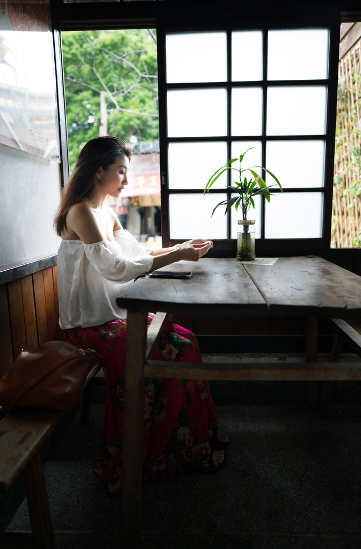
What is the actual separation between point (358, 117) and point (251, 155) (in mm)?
1535

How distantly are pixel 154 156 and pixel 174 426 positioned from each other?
8.45 m

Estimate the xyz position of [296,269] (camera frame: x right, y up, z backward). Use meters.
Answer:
(0.53, 0.02, -1.65)

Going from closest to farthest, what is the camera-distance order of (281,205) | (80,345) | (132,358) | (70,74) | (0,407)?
(132,358), (0,407), (80,345), (281,205), (70,74)

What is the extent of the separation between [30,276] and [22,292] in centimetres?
11

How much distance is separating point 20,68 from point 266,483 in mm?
2081

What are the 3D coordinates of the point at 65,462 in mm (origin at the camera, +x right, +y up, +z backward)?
(-519, -853, -1614)

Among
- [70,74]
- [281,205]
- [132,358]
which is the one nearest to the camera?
[132,358]

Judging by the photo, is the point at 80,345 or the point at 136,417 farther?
the point at 80,345

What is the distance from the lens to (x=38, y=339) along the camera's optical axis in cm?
178

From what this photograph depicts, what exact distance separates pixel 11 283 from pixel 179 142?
1.30 m

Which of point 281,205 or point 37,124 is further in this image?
point 281,205

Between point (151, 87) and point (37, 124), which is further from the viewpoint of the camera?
point (151, 87)

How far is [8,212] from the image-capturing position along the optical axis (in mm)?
1521

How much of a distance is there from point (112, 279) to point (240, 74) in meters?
1.48

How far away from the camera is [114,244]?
166 centimetres

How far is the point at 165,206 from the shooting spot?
2227 mm

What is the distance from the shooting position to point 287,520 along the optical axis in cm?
126

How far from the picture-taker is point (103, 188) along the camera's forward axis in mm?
1774

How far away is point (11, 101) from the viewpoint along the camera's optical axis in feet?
4.92

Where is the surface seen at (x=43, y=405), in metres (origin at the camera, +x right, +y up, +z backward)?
(-0.41, -0.40, -1.07)

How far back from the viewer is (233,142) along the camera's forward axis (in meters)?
2.17

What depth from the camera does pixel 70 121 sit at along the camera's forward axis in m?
9.23
